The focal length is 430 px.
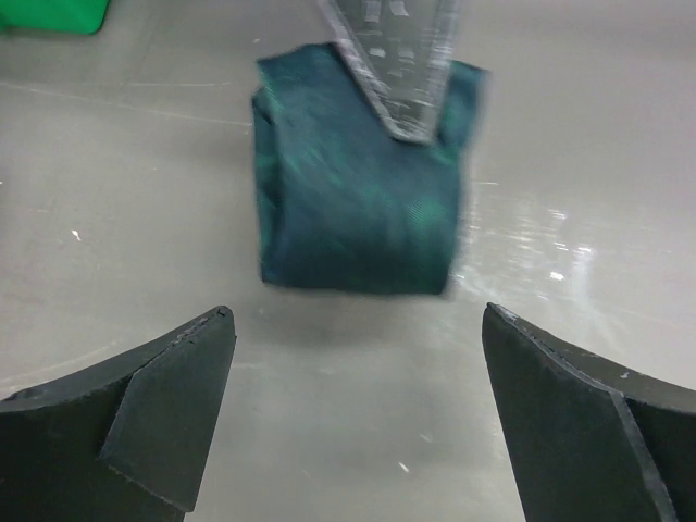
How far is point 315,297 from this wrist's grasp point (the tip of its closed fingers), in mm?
57

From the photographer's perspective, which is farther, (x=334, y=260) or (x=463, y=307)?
(x=463, y=307)

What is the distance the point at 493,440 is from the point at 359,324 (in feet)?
0.26

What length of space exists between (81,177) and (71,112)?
0.04 metres

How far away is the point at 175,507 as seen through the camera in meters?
0.10

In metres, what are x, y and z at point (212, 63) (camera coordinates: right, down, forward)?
(-0.076, -0.107, 0.228)

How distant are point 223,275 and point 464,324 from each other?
118 mm

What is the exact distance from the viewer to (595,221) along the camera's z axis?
19.9 centimetres

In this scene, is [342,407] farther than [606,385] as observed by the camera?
Yes

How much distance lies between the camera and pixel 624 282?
0.636ft

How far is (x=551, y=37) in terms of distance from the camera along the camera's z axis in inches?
8.55

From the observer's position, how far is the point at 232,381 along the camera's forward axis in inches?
7.84

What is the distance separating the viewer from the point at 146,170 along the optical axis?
0.721 ft

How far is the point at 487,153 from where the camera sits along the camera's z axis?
0.21 m

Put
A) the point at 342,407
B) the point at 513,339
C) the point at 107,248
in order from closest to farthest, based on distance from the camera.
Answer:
the point at 513,339 → the point at 342,407 → the point at 107,248

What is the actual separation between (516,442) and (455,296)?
0.09 metres

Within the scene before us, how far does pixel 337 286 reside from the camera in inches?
5.24

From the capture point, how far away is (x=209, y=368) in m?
0.13

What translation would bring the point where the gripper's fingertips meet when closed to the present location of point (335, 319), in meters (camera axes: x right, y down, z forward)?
(-0.009, 0.008, 0.052)

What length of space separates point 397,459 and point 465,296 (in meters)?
0.08

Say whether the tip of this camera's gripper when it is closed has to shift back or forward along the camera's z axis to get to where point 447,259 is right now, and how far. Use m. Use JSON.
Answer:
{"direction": "back", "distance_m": 0.022}

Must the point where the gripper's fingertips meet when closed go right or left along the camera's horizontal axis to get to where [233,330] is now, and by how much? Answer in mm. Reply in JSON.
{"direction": "left", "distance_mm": 44}

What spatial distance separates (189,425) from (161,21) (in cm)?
22.5

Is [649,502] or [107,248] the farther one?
[107,248]

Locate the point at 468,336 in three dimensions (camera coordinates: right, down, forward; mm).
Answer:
(53, 34, 195)

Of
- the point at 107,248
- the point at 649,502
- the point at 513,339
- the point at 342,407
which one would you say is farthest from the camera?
the point at 107,248

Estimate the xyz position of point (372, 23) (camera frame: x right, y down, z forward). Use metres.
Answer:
(0.005, -0.067, 0.119)
